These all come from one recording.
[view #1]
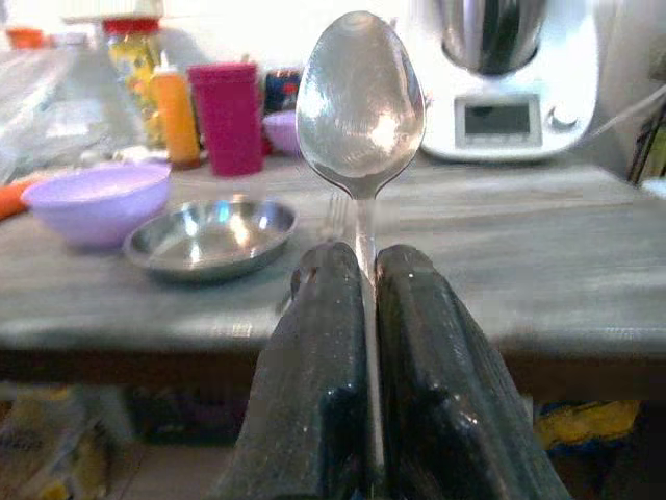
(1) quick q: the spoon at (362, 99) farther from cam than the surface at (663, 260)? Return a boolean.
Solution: False
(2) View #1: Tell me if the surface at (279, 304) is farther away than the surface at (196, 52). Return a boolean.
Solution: False
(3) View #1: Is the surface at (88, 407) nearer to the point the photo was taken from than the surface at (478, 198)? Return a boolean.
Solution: False
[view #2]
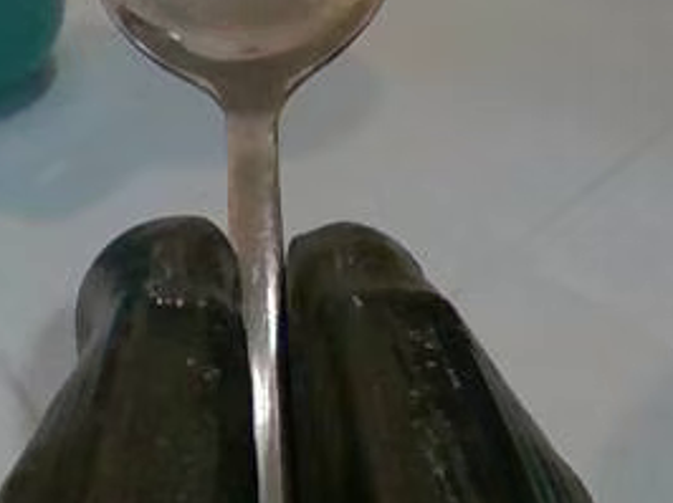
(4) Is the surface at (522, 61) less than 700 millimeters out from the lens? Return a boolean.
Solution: True
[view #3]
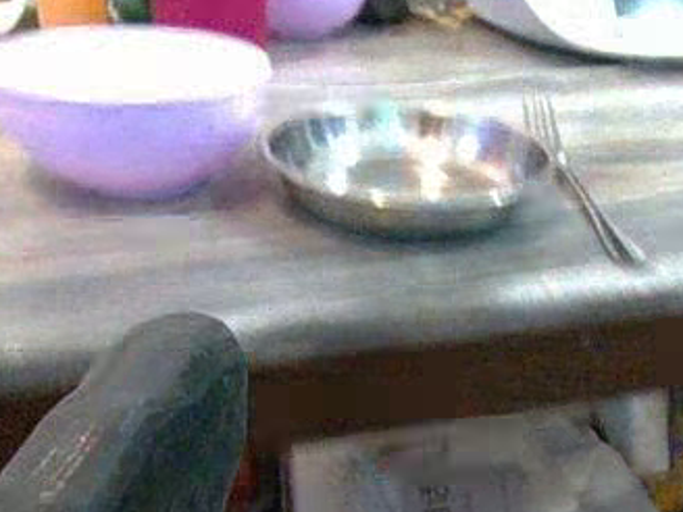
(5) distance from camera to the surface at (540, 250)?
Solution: About 417 millimeters
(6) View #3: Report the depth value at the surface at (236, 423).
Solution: About 100 millimeters
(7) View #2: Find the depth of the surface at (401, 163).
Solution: About 257 millimeters
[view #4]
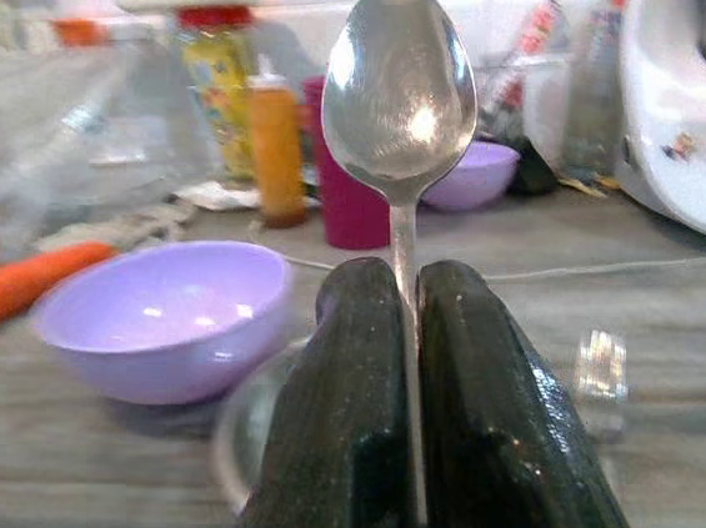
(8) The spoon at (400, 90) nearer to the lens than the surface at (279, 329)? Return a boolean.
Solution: True
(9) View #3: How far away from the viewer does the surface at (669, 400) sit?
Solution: About 944 millimeters
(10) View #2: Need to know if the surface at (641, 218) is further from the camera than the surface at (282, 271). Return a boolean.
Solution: True
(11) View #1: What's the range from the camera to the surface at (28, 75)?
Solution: About 694 millimeters
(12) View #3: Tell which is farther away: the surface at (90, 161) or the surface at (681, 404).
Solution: The surface at (681, 404)
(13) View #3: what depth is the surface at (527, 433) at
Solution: About 971 millimeters
